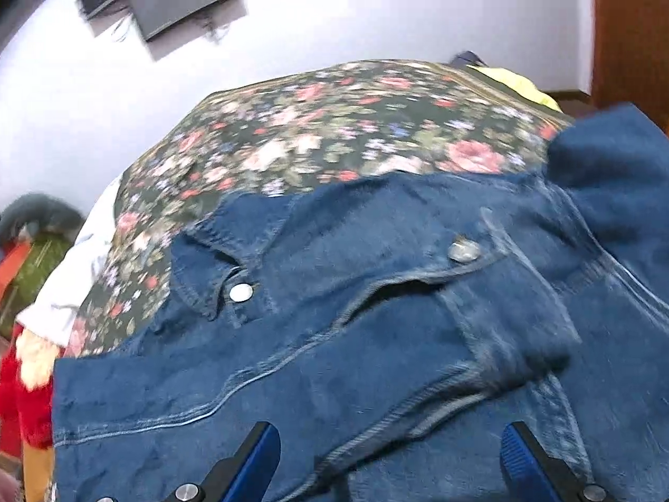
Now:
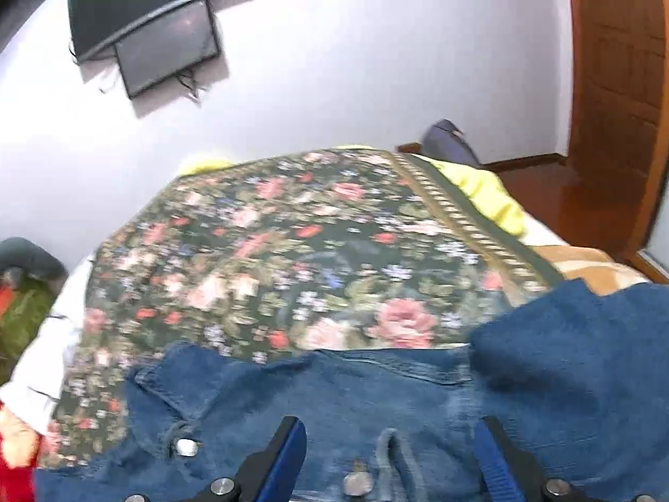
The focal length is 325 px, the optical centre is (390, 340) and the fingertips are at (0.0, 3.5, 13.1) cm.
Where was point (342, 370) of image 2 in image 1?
[425, 183]
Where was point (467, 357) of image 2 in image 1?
[544, 172]
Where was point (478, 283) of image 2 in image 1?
[537, 134]
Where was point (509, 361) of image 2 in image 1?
[589, 155]
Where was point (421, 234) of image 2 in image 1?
[476, 102]
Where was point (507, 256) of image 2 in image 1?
[559, 120]
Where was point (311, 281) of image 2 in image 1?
[377, 132]
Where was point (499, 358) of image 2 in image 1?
[581, 152]
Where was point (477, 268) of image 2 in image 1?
[534, 125]
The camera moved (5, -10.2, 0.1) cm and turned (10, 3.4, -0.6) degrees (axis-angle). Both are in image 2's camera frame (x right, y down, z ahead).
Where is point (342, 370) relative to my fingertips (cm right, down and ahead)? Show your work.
Same point in image 1: (425, 183)
Lens distortion: too large to triangulate
Estimated depth ~ 24.7 cm
Right of the camera = (x - centre x) * depth / focal length = (342 - 390) * 24.7 / 325 = -3.6 cm
Down from the camera = (y - centre y) * depth / focal length = (370 - 340) * 24.7 / 325 = 2.3 cm
Offset = (right, down, depth) - fingertips = (-3.6, 2.3, 24.7) - (0.0, 3.5, 13.1) = (-3.6, -1.2, 11.6) cm
Between the fingers? no
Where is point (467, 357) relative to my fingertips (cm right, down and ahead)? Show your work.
Same point in image 1: (544, 172)
Lens distortion: too large to triangulate
Estimated depth ~ 22.7 cm
Right of the camera = (x - centre x) * depth / focal length = (467 - 390) * 22.7 / 325 = 5.4 cm
Down from the camera = (y - centre y) * depth / focal length = (357 - 340) * 22.7 / 325 = 1.2 cm
Offset = (right, down, depth) - fingertips = (5.4, 1.2, 22.7) - (0.0, 3.5, 13.1) = (5.4, -2.3, 9.6) cm
Between the fingers? no
